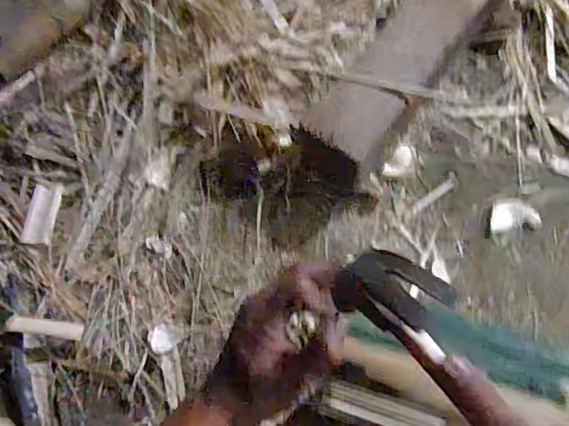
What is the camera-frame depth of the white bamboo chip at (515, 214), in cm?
83.7
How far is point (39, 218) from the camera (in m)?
0.832
